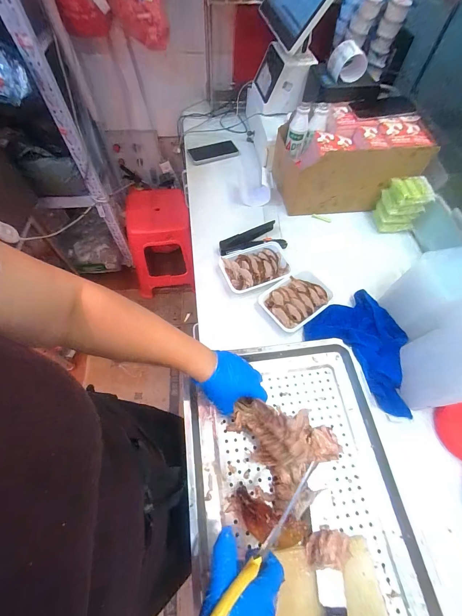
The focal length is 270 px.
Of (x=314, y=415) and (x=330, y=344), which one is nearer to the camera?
(x=314, y=415)

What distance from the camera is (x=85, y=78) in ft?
3.730

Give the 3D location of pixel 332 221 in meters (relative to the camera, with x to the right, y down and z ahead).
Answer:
(0.288, -0.248, 0.768)

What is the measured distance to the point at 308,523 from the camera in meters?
0.396

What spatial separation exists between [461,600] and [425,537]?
0.079 m

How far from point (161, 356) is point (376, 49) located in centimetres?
94.4

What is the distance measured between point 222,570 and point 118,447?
0.526 ft

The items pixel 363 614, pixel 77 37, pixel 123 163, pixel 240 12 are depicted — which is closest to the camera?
pixel 363 614

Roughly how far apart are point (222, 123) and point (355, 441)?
41.69 inches

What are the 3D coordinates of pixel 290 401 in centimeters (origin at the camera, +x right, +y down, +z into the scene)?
(11.1, 17.4, 50.3)

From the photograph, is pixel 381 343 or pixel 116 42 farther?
pixel 116 42

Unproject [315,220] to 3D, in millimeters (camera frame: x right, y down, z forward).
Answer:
(243, -252, 777)

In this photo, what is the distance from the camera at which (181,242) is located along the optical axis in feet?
4.020

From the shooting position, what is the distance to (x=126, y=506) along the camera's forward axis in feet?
0.880

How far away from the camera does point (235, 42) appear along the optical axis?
0.921m

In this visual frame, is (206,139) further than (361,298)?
Yes

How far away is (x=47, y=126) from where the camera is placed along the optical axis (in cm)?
92.4

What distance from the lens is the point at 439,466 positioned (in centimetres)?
48.1

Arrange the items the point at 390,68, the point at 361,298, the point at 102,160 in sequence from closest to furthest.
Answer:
the point at 361,298, the point at 390,68, the point at 102,160

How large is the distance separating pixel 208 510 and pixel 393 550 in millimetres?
283

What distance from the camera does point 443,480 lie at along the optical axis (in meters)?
0.469

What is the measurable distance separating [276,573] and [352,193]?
0.785 meters

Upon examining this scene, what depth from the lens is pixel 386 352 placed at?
21.01 inches
